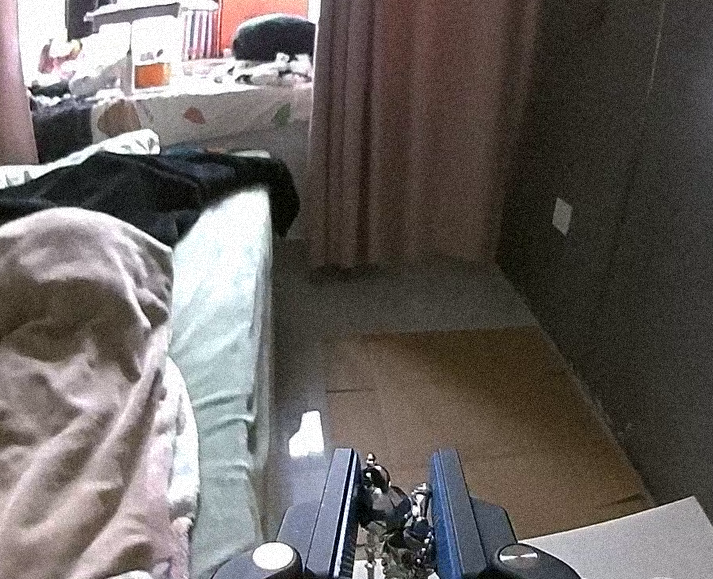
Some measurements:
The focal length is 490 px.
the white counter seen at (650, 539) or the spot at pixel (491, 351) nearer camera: white counter seen at (650, 539)
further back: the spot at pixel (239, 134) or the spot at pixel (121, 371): spot at pixel (239, 134)
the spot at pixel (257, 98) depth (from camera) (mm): 1498
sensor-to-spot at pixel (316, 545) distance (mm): 81
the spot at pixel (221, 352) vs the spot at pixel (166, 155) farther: spot at pixel (166, 155)
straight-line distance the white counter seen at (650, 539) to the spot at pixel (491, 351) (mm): 1000
